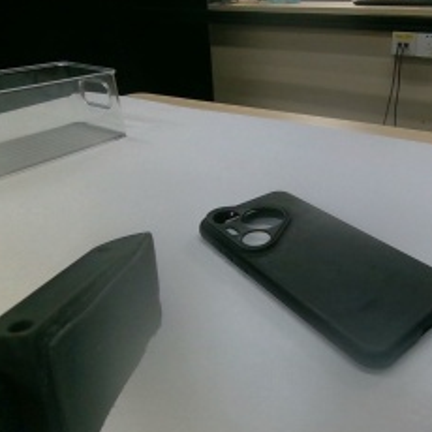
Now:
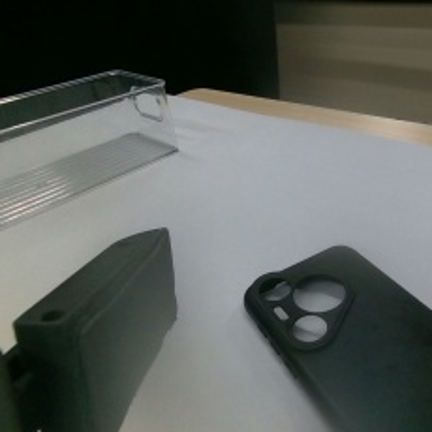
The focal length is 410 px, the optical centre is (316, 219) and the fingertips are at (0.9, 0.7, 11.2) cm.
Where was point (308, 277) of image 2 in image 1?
[254, 210]
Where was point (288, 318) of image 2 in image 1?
[238, 234]
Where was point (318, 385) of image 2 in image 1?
[266, 273]
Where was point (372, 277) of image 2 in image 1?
[307, 208]
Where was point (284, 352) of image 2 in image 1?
[236, 256]
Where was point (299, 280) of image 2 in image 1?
[246, 212]
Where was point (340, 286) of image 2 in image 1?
[280, 214]
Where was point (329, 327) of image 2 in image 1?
[272, 236]
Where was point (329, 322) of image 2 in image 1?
[272, 233]
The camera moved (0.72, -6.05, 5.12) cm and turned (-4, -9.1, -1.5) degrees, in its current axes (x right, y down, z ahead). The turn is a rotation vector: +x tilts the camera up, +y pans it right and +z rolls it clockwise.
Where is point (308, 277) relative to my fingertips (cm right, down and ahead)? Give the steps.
Same point in image 1: (254, 210)
Lens distortion: small
Corrected for the turn = (254, 210) rotated by (4, 9.1, 1.5) degrees = (320, 181)
Disparity in y = 181 - 277 = -96 px
Pixels from centre = 181 - 219 = -38 px
Depth = (focal length * move down - pixels from centre * move ahead) / disparity = (410 * (-6.05) - (-38) * 5.12) / (-96) = (-2480.5 - (-194.56)) / (-96) = -2285.94 / (-96) = 23.8 cm
Right of the camera = (x - centre x) * depth / focal length = (308 - 316) * 23.8 / 410 = -0.5 cm
Down from the camera = (y - centre y) * depth / focal length = (277 - 219) * 23.8 / 410 = 3.4 cm
Offset = (right, down, depth) - fingertips = (-0.5, 3.4, 23.8) - (0.9, 0.7, 11.2) = (-1.4, 2.7, 12.6) cm
If I closed now, would that point be between the fingertips? no
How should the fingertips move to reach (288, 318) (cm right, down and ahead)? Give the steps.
Same point in image 1: (238, 234)
Lens distortion: small
Corrected for the turn = (238, 234) rotated by (4, 9.1, 1.5) degrees = (304, 204)
Disparity in y = 204 - 318 = -114 px
Pixels from centre = 204 - 219 = -15 px
Depth = (focal length * move down - pixels from centre * move ahead) / disparity = (410 * (-6.05) - (-15) * 5.12) / (-114) = (-2480.5 - (-76.8)) / (-114) = -2403.7 / (-114) = 21.1 cm
Right of the camera = (x - centre x) * depth / focal length = (288 - 316) * 21.1 / 410 = -1.4 cm
Down from the camera = (y - centre y) * depth / focal length = (318 - 219) * 21.1 / 410 = 5.1 cm
Offset = (right, down, depth) - fingertips = (-1.4, 5.1, 21.1) - (0.9, 0.7, 11.2) = (-2.3, 4.4, 9.9) cm
If I closed now, would that point be between the fingertips? no
